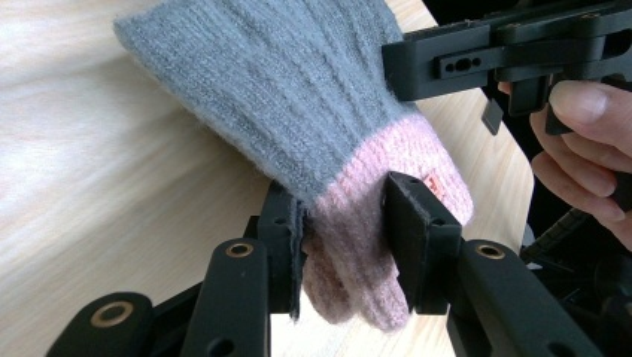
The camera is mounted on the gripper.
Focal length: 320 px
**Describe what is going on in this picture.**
A black gripper at the bottom of the view has its jaws around the pink part of a grey and pink knitted item, which looks like a mitten or glove. Another black gripping tool, with a person's hand on it, reaches in from the upper right to the grey part. Behind them is a pale wood-grain surface.

**Could you figure out which of point [599, 95] and the point at [351, 246] is farther away?**
point [599, 95]

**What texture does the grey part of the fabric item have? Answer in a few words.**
Ribbed, fuzzy knit

**Given point [131, 182] and point [616, 203], return the one closer to the camera.**
point [131, 182]

**depth from camera for point [111, 165]
Measure in cm. Just the number.**
11.4

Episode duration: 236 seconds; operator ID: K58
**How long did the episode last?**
The episode lasted 236 seconds.

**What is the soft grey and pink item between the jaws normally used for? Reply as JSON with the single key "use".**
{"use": "worn to keep part of the body warm"}

**Determine the additional camera distance of point [468, 170] over point [349, 185]. Measure in cm. Just the number.**
16.9

